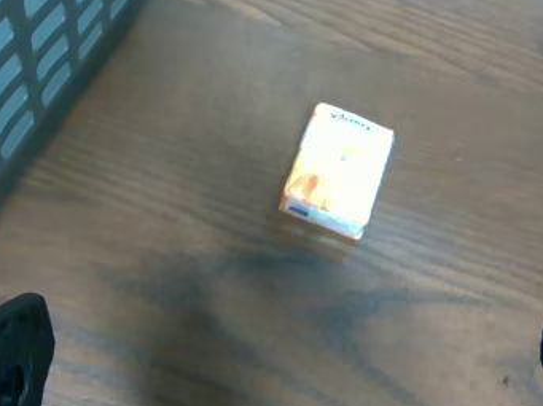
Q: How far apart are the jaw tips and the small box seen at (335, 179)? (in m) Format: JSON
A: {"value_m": 0.213}
